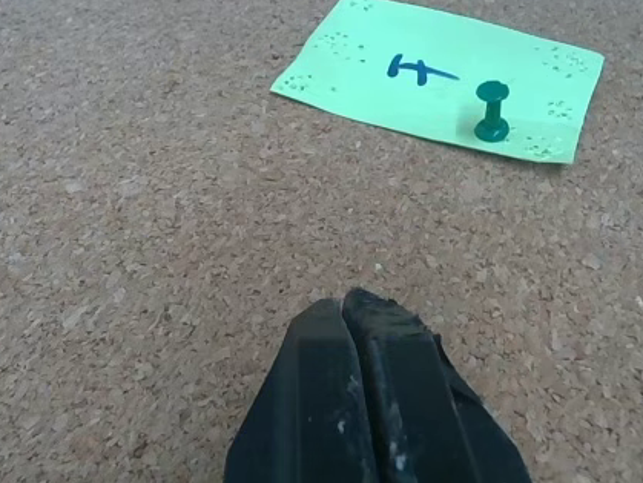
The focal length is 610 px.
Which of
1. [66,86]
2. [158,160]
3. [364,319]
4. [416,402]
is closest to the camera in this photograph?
[416,402]

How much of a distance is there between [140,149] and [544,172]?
0.092 meters

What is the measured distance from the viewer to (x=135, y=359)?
101mm

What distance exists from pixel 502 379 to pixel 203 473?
5.1 cm

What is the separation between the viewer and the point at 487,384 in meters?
0.100

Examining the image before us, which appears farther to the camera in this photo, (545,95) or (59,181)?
(545,95)

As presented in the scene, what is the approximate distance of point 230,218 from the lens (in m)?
0.125

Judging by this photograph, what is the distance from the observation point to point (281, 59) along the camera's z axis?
16.8cm

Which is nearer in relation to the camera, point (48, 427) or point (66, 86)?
point (48, 427)

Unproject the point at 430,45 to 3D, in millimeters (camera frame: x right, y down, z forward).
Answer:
(31, -56, 174)

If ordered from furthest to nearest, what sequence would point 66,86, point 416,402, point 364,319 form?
point 66,86 → point 364,319 → point 416,402

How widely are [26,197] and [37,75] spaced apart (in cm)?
4.9

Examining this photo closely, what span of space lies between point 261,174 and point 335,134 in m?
0.022

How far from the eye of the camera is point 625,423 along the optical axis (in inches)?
3.77

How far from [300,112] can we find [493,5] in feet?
0.275

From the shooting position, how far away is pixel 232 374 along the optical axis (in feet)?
0.327

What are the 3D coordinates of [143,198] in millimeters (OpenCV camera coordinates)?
(-38, -9, 129)

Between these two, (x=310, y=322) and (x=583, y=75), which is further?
(x=583, y=75)

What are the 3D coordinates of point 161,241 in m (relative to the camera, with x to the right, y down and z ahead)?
(-0.032, 0.000, 0.120)

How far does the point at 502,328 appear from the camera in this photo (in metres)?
0.108

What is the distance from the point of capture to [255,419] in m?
0.074

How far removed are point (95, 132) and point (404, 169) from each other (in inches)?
2.91

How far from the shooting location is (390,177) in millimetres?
135
